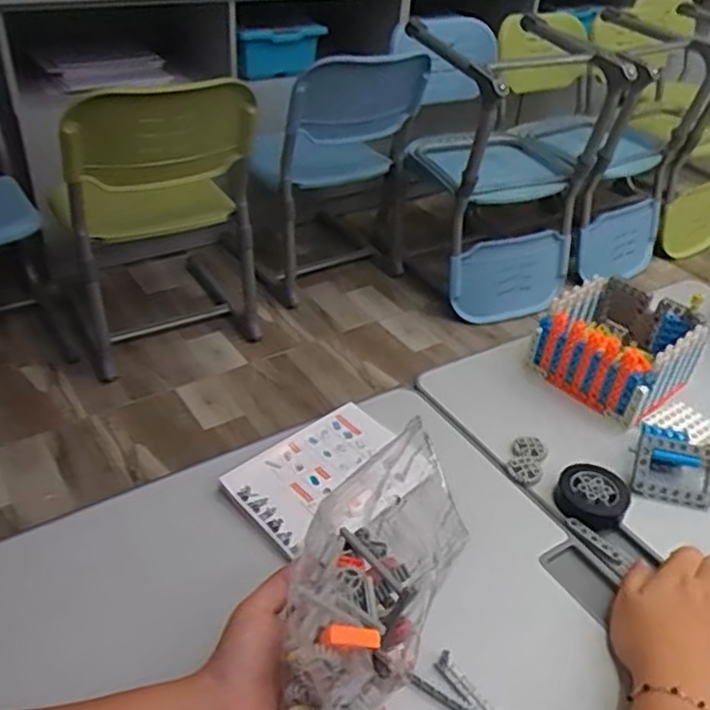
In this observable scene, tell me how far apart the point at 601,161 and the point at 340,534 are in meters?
1.610

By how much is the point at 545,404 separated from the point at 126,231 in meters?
1.095

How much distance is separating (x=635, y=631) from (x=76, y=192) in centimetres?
126.6

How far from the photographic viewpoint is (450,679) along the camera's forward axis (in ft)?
1.489

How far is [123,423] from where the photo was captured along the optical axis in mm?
1502

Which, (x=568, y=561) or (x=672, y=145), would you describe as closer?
(x=568, y=561)

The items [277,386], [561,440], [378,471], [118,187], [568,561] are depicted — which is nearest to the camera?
[378,471]

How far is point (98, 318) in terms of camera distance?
1556 millimetres

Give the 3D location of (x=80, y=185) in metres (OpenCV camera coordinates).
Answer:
(-0.529, -0.328, 1.336)

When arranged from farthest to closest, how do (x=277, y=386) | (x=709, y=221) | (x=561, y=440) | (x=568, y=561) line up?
(x=709, y=221), (x=277, y=386), (x=561, y=440), (x=568, y=561)

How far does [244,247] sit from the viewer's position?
5.296 ft

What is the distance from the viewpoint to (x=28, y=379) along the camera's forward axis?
5.116ft

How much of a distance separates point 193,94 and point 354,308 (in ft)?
2.666

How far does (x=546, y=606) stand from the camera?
1.685ft

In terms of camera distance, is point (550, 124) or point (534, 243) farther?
point (550, 124)

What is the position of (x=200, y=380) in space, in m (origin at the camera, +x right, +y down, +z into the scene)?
(-0.371, 0.062, 1.666)

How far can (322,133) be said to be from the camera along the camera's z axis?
1.688 meters

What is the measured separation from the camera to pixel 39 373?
158.3 cm

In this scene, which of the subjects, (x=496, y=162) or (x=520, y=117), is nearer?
(x=496, y=162)

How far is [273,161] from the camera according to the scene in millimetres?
1656

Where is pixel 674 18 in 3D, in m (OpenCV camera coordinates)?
(0.966, -1.016, 2.094)

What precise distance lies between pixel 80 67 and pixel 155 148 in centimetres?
71.5

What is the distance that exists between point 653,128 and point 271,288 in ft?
4.343
